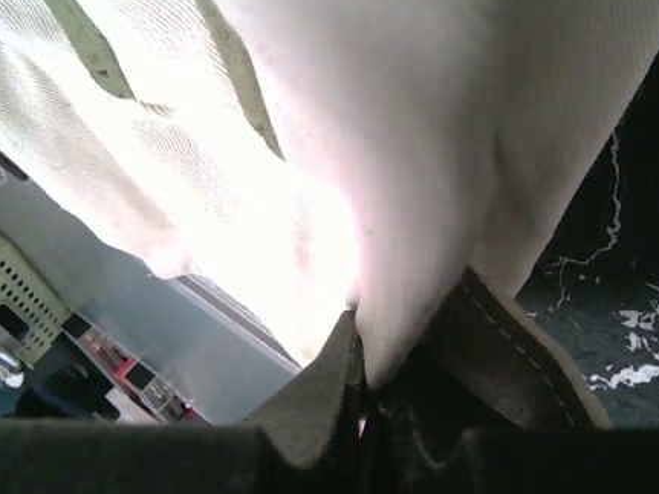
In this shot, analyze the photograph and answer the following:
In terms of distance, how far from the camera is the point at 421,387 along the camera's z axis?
0.09 m

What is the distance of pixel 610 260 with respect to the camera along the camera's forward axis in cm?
12.3

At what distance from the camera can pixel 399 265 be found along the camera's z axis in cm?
10.0

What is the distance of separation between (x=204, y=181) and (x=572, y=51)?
0.09m

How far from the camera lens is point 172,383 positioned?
0.76 m

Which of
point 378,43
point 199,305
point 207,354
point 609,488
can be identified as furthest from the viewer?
point 207,354

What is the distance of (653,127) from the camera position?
0.09m

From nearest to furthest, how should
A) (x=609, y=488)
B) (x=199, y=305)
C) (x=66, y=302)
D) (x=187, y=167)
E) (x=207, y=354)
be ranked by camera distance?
(x=609, y=488), (x=187, y=167), (x=199, y=305), (x=207, y=354), (x=66, y=302)

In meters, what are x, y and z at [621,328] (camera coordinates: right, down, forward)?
(0.069, 0.019, 0.136)

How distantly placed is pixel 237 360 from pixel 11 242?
16.19 inches

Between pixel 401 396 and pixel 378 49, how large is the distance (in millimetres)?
50

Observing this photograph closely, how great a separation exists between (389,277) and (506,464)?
73 millimetres

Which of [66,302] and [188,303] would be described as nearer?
[188,303]

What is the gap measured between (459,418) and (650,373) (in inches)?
3.48

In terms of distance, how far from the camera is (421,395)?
89 millimetres

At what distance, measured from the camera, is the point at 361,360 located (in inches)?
4.27

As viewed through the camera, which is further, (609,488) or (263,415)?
(263,415)

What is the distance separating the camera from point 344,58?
0.08m

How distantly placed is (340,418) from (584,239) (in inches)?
2.85

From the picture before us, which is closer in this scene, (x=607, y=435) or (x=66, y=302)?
(x=607, y=435)

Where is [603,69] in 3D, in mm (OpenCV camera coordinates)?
(40, -26, 83)

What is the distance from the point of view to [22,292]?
74.3 centimetres

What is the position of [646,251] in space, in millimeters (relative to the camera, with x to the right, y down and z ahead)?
(64, 1, 115)
